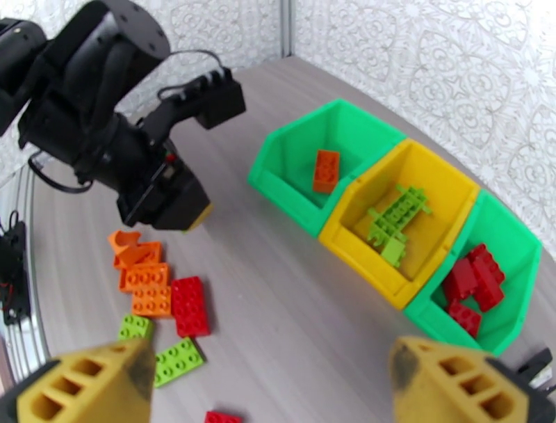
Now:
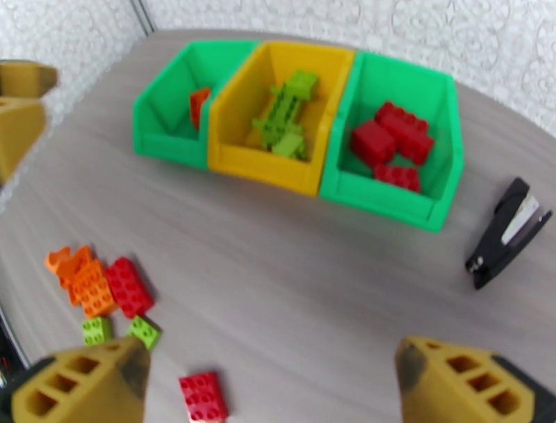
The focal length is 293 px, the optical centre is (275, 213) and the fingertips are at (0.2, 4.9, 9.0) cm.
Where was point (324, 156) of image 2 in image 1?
[425, 282]
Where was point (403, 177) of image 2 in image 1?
[468, 320]
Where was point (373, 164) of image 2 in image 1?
[451, 298]
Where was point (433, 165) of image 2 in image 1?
[494, 317]
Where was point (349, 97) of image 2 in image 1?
[464, 237]
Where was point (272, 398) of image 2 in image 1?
out of view
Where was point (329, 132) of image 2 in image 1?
[439, 264]
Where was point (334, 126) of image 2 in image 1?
[445, 261]
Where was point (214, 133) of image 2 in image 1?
[340, 211]
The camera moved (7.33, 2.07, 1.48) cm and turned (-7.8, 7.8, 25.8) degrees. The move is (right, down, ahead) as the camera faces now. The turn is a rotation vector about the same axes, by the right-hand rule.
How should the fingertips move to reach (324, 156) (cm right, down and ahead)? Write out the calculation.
Same point in image 1: (425, 282)
Lens distortion: too large to triangulate
Depth ≈ 25.0 cm
Right of the camera = (x − centre x) × depth / focal length = (324 − 275) × 25.0 / 293 = 4.2 cm
Down from the camera = (y − centre y) × depth / focal length = (156 − 213) × 25.0 / 293 = -4.9 cm
Offset = (right, down, depth) − fingertips = (4.2, -4.9, 25.0) − (0.2, 4.9, 9.0) = (4.0, -9.8, 16.0) cm
Between the fingers? no
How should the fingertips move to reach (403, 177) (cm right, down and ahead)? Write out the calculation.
Same point in image 1: (468, 320)
Lens distortion: too large to triangulate
Depth ≈ 26.7 cm
Right of the camera ≈ 12.7 cm
Down from the camera ≈ -3.6 cm
Offset = (right, down, depth) − fingertips = (12.7, -3.6, 26.7) − (0.2, 4.9, 9.0) = (12.5, -8.5, 17.7) cm
Between the fingers? no
